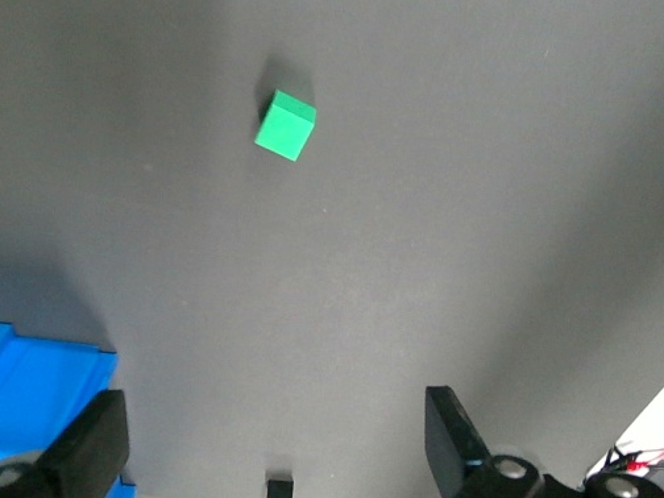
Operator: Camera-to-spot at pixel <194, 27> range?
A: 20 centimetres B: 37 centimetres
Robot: B
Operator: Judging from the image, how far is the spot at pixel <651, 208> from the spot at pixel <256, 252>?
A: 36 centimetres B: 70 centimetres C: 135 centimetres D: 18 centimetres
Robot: A
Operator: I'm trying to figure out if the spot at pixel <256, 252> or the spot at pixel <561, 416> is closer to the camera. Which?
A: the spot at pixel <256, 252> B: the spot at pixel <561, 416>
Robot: A
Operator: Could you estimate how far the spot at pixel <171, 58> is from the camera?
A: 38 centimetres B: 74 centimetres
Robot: A
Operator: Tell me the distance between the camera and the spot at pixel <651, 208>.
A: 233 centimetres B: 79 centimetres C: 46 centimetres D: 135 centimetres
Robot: C
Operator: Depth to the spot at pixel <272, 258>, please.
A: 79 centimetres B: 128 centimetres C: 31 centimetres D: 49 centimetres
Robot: D
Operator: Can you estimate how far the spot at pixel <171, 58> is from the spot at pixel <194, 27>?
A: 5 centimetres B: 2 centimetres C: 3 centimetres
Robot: C
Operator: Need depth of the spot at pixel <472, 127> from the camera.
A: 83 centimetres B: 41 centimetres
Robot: B
